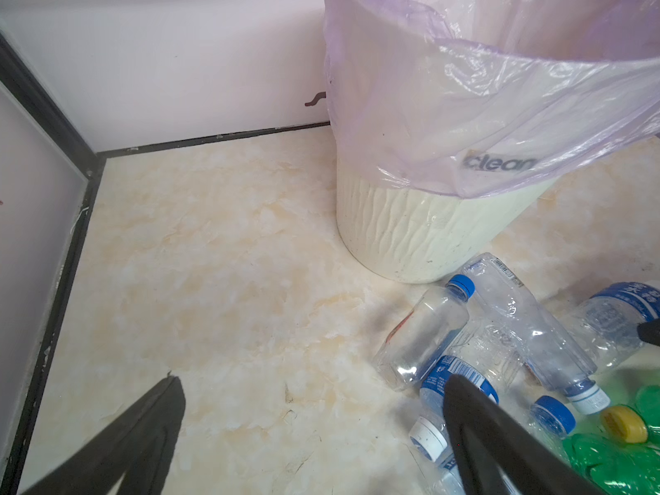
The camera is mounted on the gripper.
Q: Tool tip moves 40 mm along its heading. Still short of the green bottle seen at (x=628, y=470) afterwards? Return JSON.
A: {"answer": true}
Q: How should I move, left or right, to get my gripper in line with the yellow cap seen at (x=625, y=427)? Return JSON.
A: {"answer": "right"}
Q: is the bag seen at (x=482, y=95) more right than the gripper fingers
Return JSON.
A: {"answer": true}
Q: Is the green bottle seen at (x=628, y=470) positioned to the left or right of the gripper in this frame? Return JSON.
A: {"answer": "right"}
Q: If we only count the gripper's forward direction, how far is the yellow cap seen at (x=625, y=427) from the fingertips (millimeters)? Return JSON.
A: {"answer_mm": 101}
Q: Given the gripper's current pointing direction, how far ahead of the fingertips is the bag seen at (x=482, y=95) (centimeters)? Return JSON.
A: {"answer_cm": 11}
